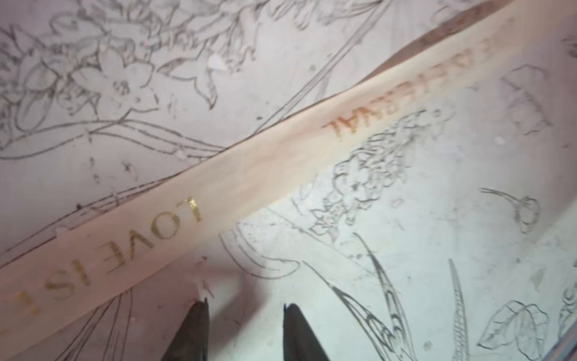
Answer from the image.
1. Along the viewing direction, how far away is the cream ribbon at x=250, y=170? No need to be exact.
Approx. 10 centimeters
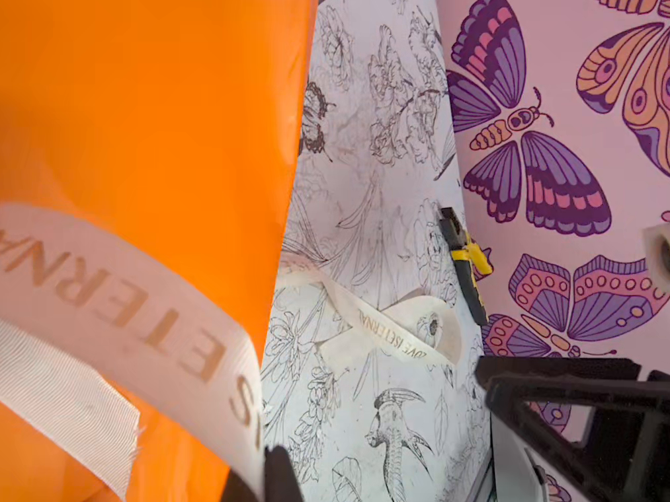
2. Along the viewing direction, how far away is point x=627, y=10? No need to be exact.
Approx. 57 centimeters
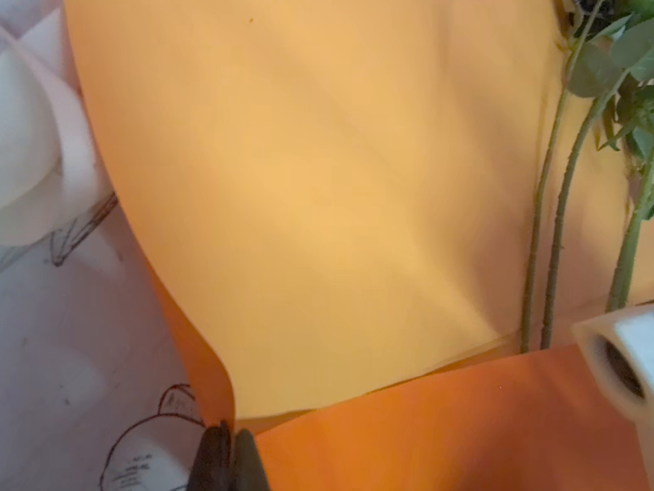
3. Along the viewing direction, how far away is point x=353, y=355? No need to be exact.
Approx. 16 centimeters
